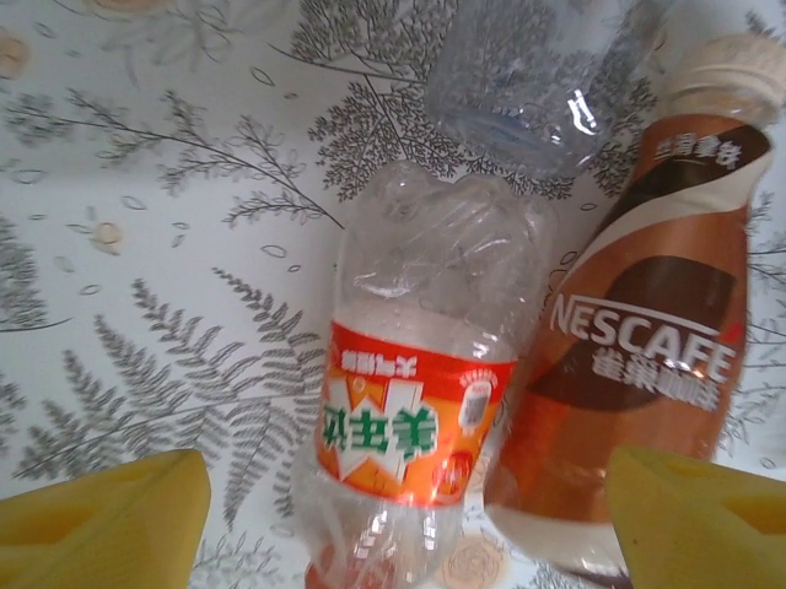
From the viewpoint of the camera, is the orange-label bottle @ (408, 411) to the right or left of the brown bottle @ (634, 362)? Left.
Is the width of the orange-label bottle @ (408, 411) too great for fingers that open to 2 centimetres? Yes.
